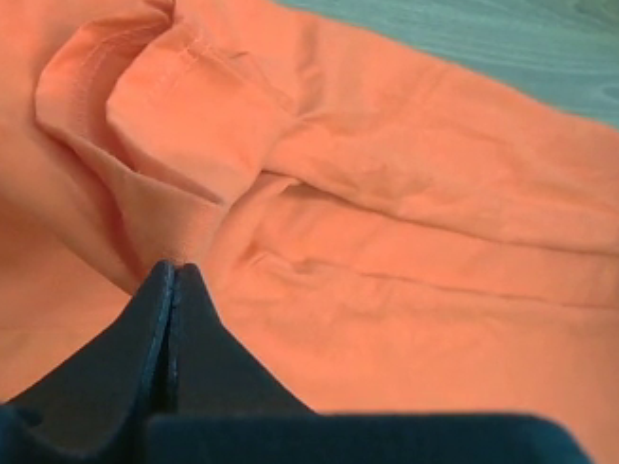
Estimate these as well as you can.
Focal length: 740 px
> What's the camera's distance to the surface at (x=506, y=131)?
Approximately 45.3 centimetres
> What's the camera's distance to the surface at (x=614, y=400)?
Approximately 51.6 centimetres
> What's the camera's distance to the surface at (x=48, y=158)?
Approximately 20.7 centimetres
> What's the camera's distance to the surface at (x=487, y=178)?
Approximately 43.6 centimetres
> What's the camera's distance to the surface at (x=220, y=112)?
Approximately 26.7 centimetres
